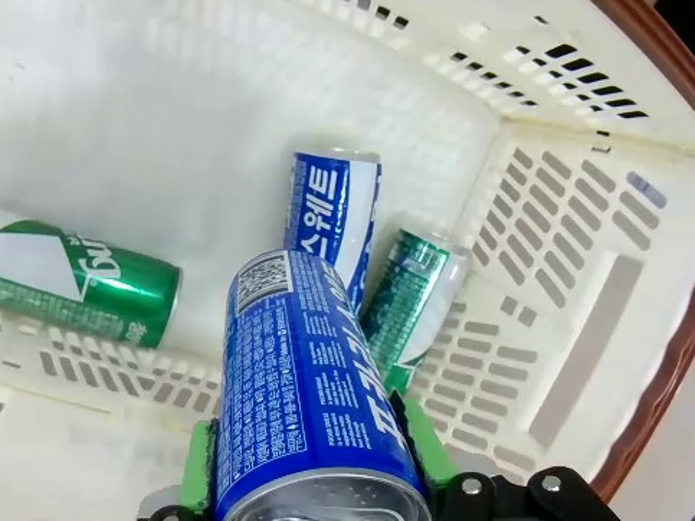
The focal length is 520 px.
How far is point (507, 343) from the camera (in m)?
0.290
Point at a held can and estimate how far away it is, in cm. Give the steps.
Pixel: (312, 393)
Opposite edges: (216, 437), (395, 417)
Apparent size = √((395 − 216)² + (437 − 417)²) = 180 px
Real size ≈ 4.6 cm
Distance from the camera = focal length × real size / apparent size = 520 × 4.6 / 180 = 13.3 cm
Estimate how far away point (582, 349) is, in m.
0.239
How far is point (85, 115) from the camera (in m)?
0.275
